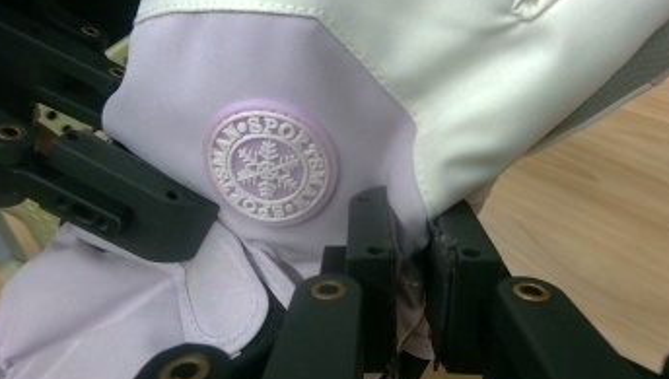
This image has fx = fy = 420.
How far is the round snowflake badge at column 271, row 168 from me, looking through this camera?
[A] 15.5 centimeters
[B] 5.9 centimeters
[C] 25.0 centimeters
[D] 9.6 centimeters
[D]
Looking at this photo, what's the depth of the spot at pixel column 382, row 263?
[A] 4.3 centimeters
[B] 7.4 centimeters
[B]
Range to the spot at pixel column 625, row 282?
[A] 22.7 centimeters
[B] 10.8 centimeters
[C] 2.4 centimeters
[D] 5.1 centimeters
[A]
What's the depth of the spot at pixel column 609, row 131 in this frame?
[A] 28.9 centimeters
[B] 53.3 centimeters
[A]
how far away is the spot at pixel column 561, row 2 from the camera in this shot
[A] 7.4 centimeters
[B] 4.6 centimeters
[A]
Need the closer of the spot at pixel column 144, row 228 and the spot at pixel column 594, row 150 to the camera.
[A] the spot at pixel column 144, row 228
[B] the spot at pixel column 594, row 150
[A]
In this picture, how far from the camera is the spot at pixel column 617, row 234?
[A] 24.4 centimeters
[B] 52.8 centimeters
[A]
